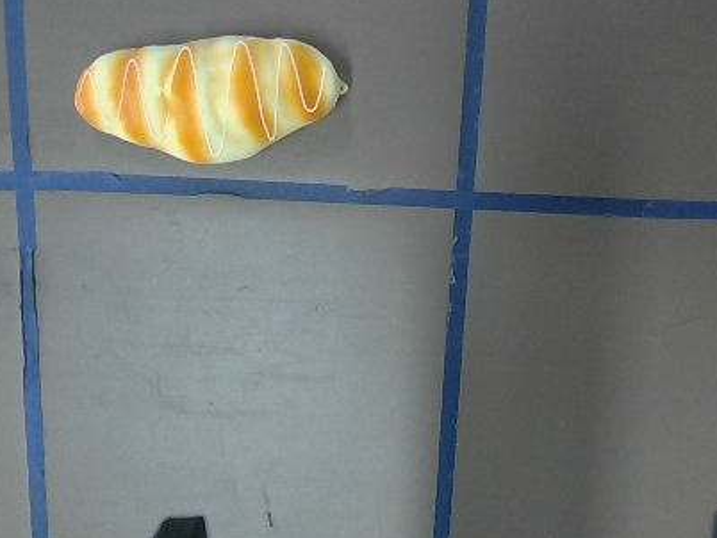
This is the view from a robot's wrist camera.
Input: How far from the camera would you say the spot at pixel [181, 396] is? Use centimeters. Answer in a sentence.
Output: That's 48.5 centimeters.
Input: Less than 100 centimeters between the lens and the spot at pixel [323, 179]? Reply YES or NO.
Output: YES
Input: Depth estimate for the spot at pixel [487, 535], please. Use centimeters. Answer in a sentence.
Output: Its depth is about 48.8 centimeters.
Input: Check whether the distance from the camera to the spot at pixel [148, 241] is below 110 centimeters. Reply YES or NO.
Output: YES
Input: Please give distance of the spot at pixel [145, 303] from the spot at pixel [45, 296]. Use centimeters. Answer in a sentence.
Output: I'd say 5.6 centimeters.
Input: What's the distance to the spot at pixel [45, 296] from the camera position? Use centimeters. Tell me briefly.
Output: Maybe 48.0 centimeters.
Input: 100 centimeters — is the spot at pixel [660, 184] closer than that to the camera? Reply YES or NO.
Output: YES
